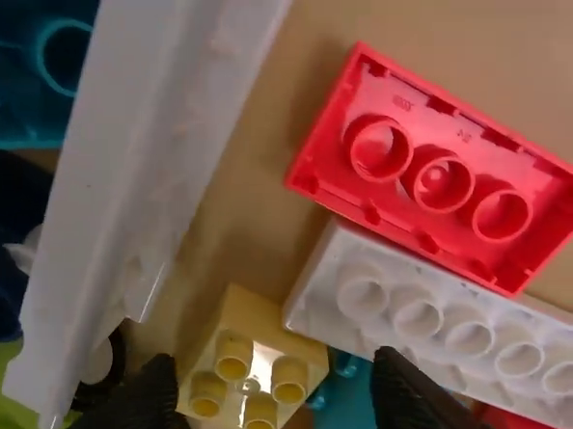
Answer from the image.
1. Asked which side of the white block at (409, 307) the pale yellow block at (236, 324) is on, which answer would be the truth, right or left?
left
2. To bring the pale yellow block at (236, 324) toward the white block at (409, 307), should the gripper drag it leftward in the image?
no
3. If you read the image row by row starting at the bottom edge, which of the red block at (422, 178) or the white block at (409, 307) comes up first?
the white block
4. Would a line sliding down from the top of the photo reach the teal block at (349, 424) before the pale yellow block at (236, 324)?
no
